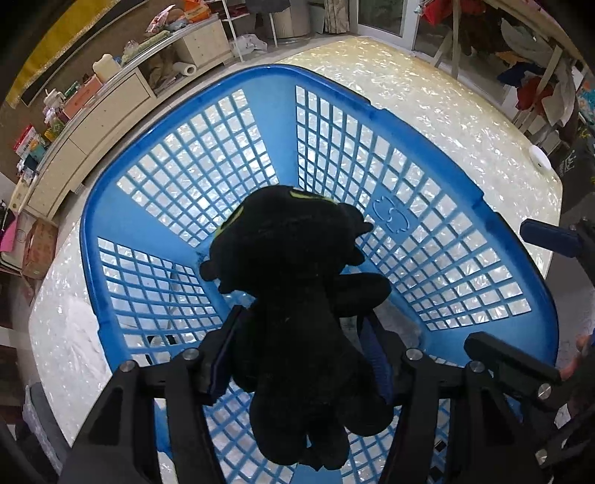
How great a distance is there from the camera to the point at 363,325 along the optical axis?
3.99 inches

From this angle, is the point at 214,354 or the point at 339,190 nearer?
the point at 214,354

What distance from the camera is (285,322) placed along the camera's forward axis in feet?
0.26

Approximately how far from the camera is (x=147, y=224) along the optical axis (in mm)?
147

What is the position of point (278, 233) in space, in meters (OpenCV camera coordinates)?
(-0.008, -0.005, 0.078)

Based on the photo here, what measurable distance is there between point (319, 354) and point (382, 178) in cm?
9.8

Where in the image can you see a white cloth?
[80,324]

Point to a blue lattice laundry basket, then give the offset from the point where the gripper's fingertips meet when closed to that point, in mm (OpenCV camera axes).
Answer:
(260,97), offset (-28, -141, 2)

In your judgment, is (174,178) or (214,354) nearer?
(214,354)

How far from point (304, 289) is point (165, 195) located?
0.14 meters

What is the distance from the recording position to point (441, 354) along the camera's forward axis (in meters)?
0.14

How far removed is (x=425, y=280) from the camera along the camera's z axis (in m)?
0.14

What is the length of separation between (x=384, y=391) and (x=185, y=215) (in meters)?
0.19

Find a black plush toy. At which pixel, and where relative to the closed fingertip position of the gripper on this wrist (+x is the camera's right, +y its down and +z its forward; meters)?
(298, 298), offset (-0.001, -0.017, -0.047)

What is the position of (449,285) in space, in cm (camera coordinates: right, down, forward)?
(9.0, 2.2, 11.6)

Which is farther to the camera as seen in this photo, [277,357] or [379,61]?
[379,61]

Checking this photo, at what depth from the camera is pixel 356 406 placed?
7.1 cm

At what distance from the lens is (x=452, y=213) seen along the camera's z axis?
8.8 centimetres

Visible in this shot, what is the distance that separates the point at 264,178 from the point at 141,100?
143.8cm

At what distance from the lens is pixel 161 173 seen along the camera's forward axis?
0.464ft
